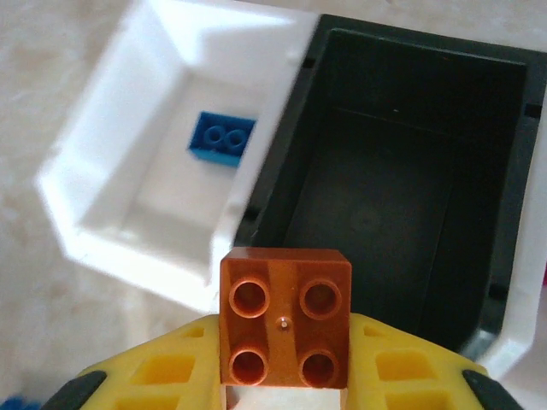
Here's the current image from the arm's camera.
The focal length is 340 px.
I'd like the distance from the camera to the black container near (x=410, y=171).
23.5 cm
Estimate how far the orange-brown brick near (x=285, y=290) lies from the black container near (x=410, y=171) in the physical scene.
19.0 cm
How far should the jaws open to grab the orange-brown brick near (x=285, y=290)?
2.9 cm
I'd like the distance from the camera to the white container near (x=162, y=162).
26.8 cm
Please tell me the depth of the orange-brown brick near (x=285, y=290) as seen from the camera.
7.6 cm
